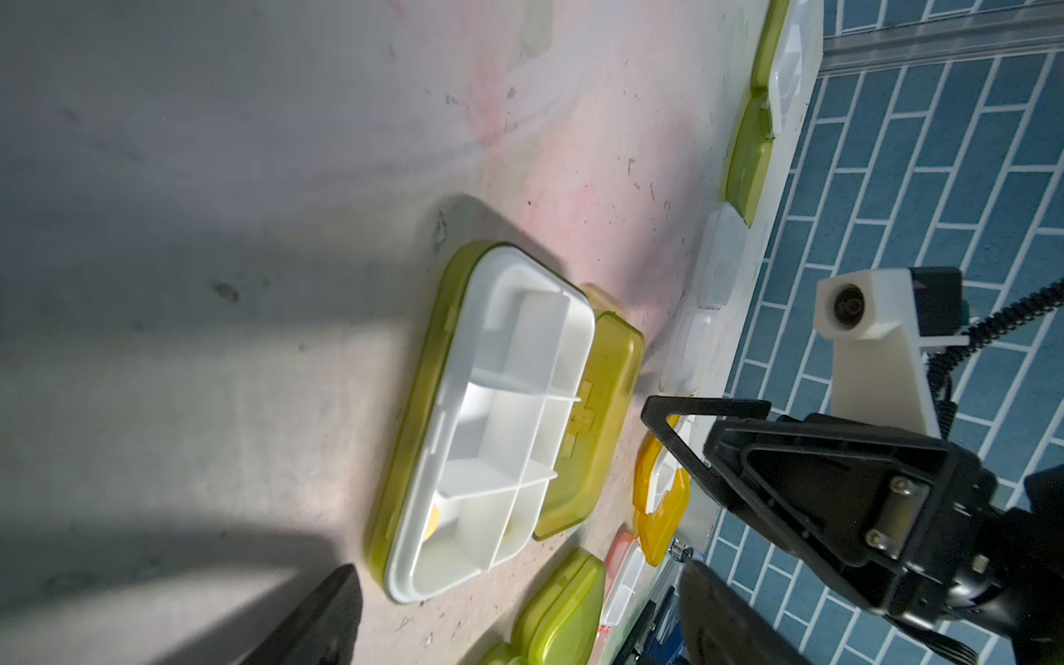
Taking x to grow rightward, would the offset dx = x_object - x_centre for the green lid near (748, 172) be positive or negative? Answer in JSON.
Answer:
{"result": "positive"}
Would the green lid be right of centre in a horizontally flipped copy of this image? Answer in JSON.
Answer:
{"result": "no"}
